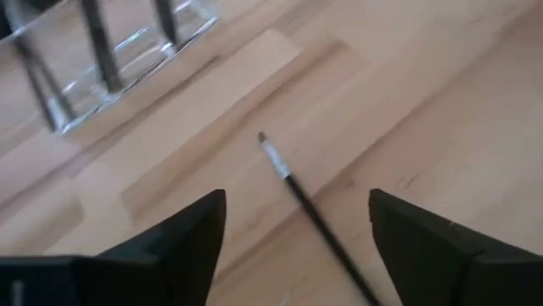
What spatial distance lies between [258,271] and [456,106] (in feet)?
0.523

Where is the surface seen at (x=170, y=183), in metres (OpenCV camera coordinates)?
(-0.073, 0.020, 0.194)

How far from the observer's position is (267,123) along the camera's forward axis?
197 millimetres

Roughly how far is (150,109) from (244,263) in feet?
0.480

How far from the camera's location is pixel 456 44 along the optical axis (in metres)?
0.190

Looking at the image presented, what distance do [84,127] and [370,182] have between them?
0.234 meters

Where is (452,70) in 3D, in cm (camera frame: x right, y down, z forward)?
(12.0, -5.7, 18.3)

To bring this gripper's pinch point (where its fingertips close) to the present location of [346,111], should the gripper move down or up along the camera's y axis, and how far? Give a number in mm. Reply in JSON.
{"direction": "up", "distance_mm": 49}

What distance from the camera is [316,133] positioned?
0.185m

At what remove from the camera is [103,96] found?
0.237 metres

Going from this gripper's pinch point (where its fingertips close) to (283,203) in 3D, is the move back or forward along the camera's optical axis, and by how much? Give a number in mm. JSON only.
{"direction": "forward", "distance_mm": 62}

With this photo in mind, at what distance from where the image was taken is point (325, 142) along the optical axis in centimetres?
18.2

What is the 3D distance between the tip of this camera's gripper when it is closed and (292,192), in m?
0.064

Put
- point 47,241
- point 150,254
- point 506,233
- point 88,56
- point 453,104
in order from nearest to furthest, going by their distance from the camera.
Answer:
1. point 150,254
2. point 506,233
3. point 453,104
4. point 47,241
5. point 88,56

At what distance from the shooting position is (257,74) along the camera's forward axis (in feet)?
0.711

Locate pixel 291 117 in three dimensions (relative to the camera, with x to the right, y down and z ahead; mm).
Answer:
(12, -27, 195)

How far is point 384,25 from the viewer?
0.686 feet

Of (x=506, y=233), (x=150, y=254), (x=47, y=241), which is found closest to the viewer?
(x=150, y=254)

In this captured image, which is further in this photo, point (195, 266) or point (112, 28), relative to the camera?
point (112, 28)

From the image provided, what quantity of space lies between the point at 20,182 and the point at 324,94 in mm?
254

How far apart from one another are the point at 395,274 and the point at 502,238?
0.312 ft

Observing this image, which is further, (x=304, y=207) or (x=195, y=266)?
(x=304, y=207)

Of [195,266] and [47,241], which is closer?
[195,266]

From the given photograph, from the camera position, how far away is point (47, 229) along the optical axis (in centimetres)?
20.0

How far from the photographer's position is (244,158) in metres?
0.189

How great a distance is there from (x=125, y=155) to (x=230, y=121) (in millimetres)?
87

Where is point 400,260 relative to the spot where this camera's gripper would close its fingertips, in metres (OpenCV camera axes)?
(0.029, 0.013, -0.025)
